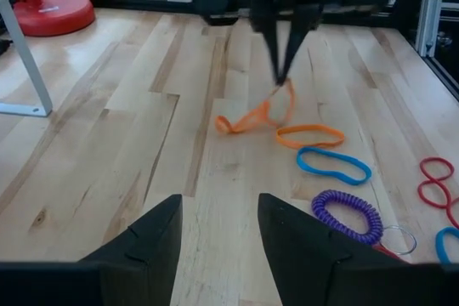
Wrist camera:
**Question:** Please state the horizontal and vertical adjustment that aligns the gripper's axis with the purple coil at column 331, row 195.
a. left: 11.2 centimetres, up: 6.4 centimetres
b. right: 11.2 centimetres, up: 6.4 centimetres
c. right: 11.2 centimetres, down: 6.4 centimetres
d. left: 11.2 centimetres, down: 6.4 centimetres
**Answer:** c

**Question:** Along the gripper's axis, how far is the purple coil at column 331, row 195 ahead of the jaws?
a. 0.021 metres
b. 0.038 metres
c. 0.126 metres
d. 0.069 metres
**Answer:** c

